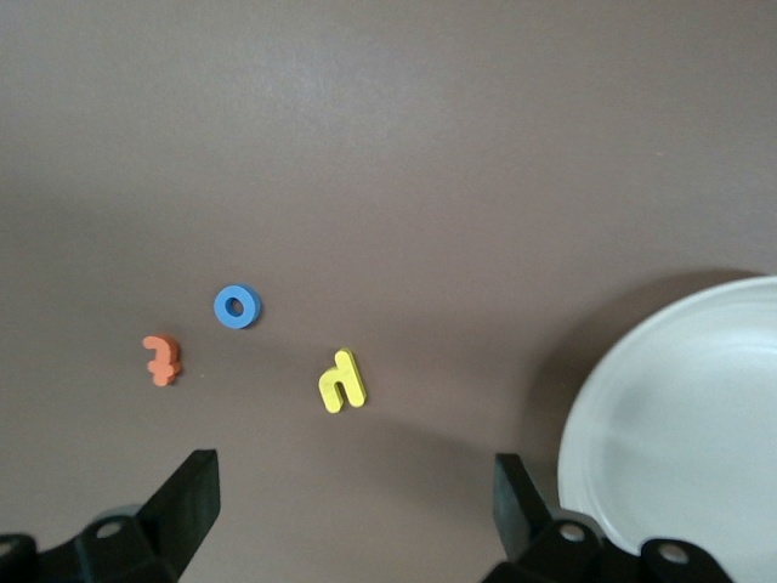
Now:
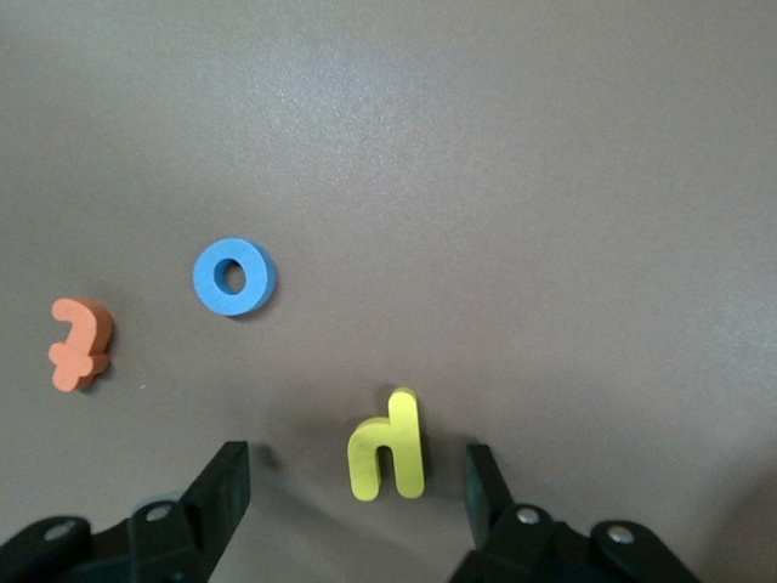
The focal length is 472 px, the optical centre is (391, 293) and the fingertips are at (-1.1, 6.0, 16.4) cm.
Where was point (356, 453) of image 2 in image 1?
[324, 388]
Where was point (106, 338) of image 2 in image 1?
[176, 353]
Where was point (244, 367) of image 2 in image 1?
[254, 354]
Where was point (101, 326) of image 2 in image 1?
[172, 347]
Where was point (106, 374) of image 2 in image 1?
[181, 373]
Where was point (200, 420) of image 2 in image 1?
[239, 388]
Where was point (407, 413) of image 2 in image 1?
[346, 362]
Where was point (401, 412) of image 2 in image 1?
[343, 362]
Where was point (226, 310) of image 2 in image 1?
[236, 325]
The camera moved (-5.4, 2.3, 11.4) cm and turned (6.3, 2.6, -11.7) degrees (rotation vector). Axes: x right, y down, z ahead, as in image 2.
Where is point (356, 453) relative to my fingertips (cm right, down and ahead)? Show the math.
Match in image 1: (324, 388)
Lens distortion: small
Corrected for the turn = (324, 388) rotated by (-6.3, -2.6, 11.7) degrees = (276, 426)
Parallax in x = 276 - 356 = -80 px
Pixels from centre = 276 - 391 = -115 px
Depth = (focal length × move right - pixels from centre × move ahead) / parallax = (472 × (-5.4) - (-115) × 11.4) / (-80) = (-2548.8 - (-1311)) / (-80) = -1237.8 / (-80) = 15.5 cm
Right of the camera = (x - centre x) × depth / focal length = (356 - 391) × 15.5 / 472 = -1.1 cm
Down from the camera = (y - centre y) × depth / focal length = (453 - 293) × 15.5 / 472 = 5.3 cm
From the fingertips = (right, down, depth) - fingertips = (-1.1, 5.3, 15.5) - (-1.1, 6.0, 16.4) = (0.0, -0.7, -0.9) cm
Between the fingers? yes
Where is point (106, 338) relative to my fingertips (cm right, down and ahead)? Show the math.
Match in image 1: (176, 353)
Lens distortion: small, but there's too little parallax to triangulate reliably
Depth by eye ≈ 16.2 cm
Right of the camera = (x - centre x) × depth / focal length = (106 - 391) × 16.2 / 472 = -9.8 cm
Down from the camera = (y - centre y) × depth / focal length = (338 - 293) × 16.2 / 472 = 1.5 cm
From the fingertips = (right, down, depth) - fingertips = (-9.8, 1.5, 16.2) - (-1.1, 6.0, 16.4) = (-8.7, -4.5, -0.2) cm
Between the fingers? no
